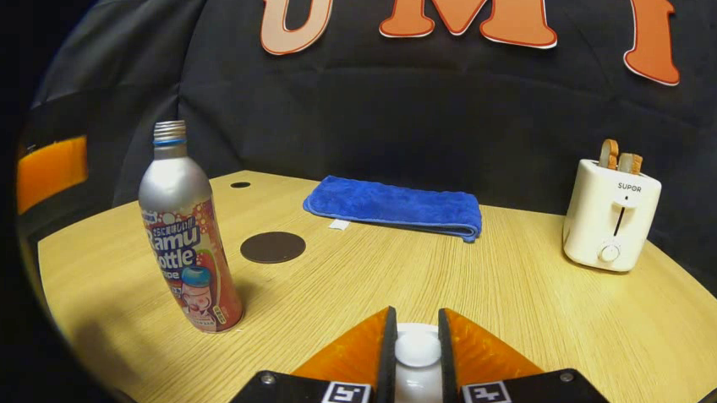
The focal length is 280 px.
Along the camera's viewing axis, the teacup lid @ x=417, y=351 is 10.8 cm out.
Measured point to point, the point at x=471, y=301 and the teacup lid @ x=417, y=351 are 17.8 cm apart.
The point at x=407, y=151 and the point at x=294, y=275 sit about 37.8 cm from each other.
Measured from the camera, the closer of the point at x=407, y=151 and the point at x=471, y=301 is the point at x=471, y=301.
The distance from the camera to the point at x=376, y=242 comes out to 39.7 cm.
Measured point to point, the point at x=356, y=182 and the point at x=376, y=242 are 21.5 cm apart.
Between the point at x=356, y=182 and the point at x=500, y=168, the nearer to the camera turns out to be the point at x=500, y=168.
